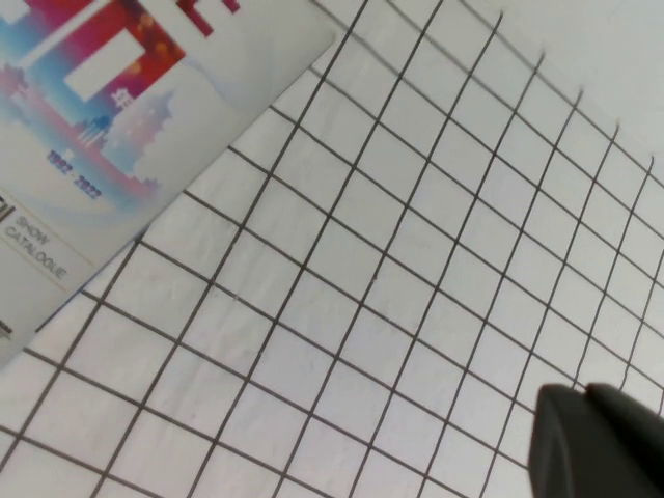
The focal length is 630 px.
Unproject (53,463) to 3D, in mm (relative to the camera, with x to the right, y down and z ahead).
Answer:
(-141, 102, 323)

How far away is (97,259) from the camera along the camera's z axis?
0.331 metres

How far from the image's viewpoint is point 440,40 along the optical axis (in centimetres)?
45.6

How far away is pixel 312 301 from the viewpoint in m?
0.395

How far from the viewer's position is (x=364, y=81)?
1.399 feet

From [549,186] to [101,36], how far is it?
0.336 meters

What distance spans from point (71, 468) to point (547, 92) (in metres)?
0.423

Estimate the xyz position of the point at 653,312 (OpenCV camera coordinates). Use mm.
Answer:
(271, 42, 534)

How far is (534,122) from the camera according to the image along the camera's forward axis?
0.491 metres

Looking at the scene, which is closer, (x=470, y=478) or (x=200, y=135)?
(x=200, y=135)

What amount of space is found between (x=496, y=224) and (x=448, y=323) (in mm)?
86

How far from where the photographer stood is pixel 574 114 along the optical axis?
20.06 inches

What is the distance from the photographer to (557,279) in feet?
1.599

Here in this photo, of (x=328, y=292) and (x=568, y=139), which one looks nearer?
(x=328, y=292)

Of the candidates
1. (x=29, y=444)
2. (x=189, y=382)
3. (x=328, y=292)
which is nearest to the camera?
(x=29, y=444)

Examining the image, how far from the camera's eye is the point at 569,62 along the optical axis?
19.47 inches

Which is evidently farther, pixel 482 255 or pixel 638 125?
pixel 638 125

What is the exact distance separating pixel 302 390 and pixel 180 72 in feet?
0.658

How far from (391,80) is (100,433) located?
0.949ft

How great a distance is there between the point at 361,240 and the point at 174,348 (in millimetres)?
139

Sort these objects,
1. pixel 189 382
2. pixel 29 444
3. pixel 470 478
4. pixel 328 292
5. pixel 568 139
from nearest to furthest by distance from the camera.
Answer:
pixel 29 444
pixel 189 382
pixel 328 292
pixel 470 478
pixel 568 139

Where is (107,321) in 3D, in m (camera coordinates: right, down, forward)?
(-0.120, 0.031, 0.340)

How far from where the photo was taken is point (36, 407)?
322 mm
